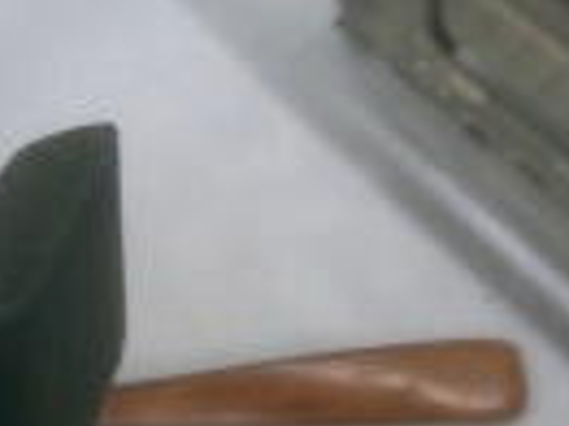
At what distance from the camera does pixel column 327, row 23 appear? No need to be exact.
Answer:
0.22 m.
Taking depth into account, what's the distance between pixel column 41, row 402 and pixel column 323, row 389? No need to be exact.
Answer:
Roughly 0.12 m in a straight line.
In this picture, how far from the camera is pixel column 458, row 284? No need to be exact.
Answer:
Depth: 0.20 m.
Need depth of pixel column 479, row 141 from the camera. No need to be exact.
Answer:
It's roughly 0.21 m from the lens.
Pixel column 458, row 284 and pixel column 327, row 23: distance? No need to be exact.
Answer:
0.07 m or so.
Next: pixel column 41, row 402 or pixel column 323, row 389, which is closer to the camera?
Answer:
pixel column 41, row 402
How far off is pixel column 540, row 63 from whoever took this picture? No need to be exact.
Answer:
Estimated at 0.16 m.
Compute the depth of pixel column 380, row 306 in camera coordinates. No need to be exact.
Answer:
It's 0.20 m away.
